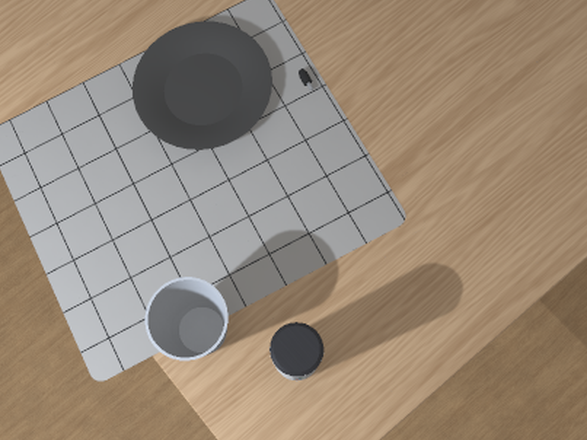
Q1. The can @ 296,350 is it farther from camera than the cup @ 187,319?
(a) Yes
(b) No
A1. (b)

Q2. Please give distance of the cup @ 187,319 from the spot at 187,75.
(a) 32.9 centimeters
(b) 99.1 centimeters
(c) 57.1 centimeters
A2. (a)

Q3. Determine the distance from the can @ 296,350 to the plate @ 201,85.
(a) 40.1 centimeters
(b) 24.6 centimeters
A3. (a)

